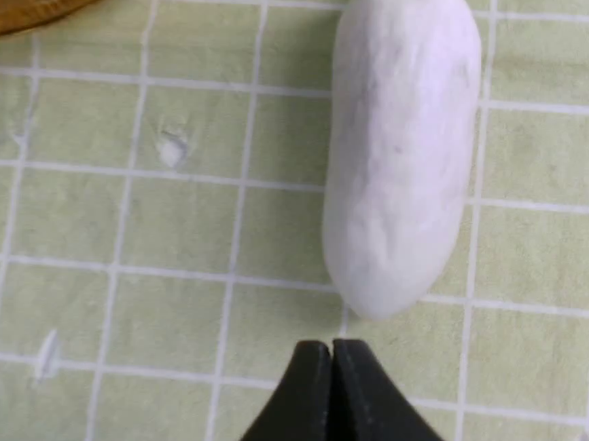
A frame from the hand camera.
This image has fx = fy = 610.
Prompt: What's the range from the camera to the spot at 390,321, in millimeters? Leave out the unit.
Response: 242

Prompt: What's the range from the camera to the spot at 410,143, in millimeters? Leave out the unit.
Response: 197

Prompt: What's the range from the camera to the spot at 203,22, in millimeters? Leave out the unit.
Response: 265

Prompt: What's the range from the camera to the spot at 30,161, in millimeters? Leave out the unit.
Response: 264

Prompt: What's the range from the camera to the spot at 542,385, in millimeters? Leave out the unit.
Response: 234

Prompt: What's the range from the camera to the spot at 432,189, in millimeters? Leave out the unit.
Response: 199

